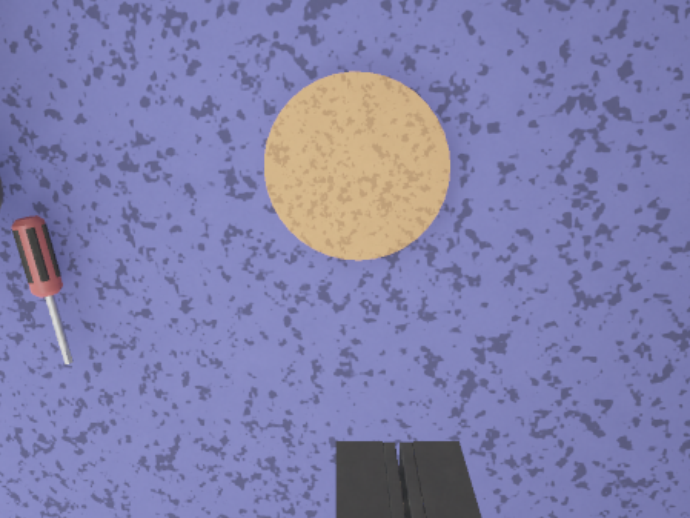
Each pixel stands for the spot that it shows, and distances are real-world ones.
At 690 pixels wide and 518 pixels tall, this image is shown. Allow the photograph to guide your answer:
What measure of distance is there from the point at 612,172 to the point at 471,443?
0.175 m

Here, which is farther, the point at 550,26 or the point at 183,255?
the point at 183,255

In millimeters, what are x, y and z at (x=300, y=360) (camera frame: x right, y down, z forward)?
(-27, 62, 371)

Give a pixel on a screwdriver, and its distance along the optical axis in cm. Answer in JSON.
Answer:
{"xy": [42, 269], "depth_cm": 35.6}

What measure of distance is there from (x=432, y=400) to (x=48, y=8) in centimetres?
30.8

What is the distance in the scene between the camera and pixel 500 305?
0.346 meters

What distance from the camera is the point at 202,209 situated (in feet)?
1.155

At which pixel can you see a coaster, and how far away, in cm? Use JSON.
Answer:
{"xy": [357, 165], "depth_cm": 33.0}

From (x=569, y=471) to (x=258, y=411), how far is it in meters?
0.193

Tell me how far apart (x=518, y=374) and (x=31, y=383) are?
31.3 centimetres

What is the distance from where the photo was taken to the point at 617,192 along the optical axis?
0.321 m

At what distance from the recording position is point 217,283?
0.364 metres

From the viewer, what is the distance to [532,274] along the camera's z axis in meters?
0.339

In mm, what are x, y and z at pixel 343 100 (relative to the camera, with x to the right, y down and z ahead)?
(-1, -82, 322)

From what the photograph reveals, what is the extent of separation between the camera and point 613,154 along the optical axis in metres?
0.316

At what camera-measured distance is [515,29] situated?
306 mm

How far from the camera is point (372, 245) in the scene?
341 millimetres
